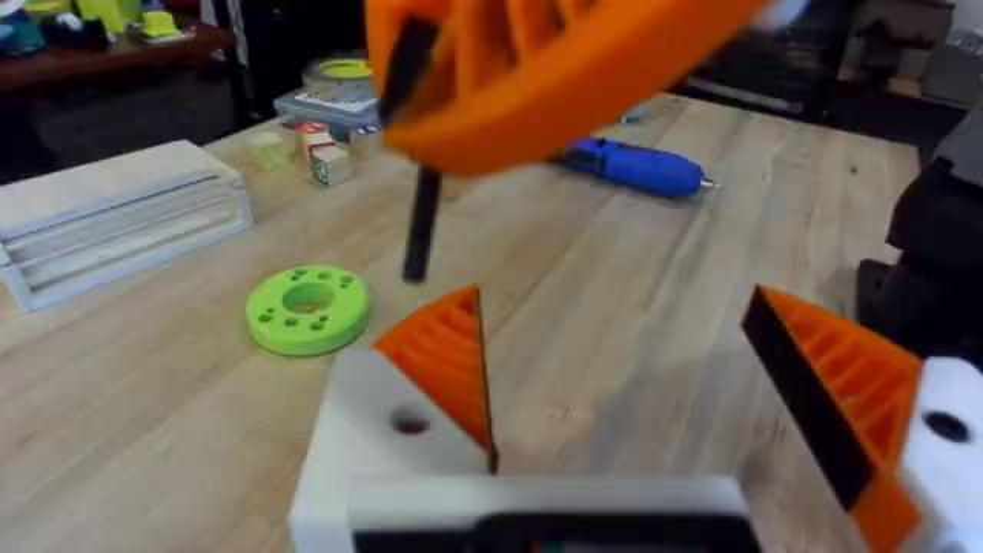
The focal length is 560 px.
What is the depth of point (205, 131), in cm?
273.0
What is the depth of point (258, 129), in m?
0.708
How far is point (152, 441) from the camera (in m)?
0.332
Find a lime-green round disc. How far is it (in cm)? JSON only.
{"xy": [309, 306], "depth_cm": 43.7}
